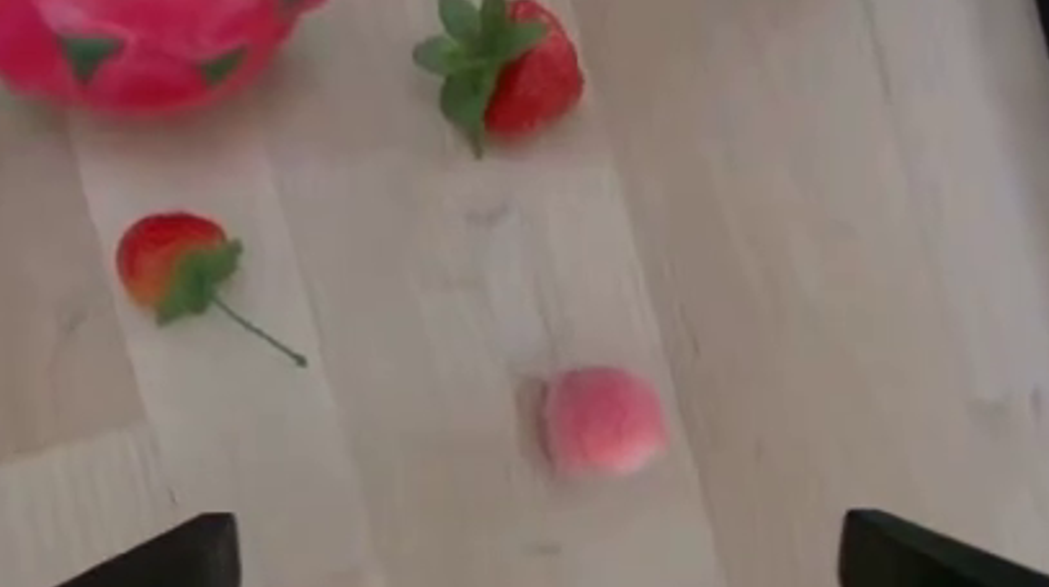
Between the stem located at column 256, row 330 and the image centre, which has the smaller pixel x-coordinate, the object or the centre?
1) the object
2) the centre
1) the object

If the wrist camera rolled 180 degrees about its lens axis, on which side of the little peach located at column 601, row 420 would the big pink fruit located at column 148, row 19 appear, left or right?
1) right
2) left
1) right

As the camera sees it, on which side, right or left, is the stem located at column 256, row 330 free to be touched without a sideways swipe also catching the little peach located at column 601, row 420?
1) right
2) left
2) left

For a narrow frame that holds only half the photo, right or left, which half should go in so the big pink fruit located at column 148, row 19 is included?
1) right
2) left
2) left

